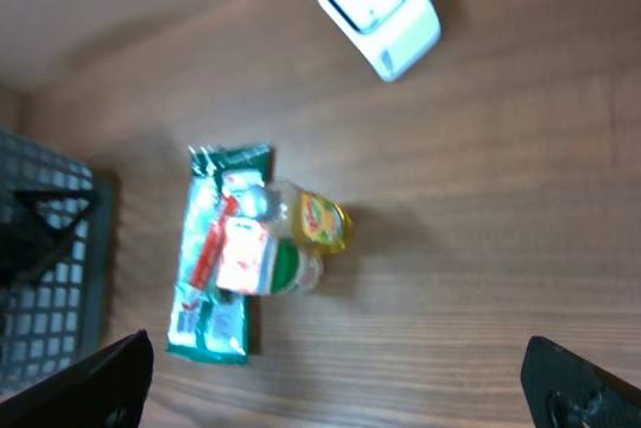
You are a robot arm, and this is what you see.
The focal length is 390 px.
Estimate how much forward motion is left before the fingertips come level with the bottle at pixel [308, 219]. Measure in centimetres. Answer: 26.4cm.
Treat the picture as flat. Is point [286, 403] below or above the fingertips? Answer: Below.
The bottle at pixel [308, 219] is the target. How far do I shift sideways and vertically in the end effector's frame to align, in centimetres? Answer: 3.0cm to the left, 8.9cm down.
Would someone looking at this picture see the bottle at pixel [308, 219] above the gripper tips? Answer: Yes.
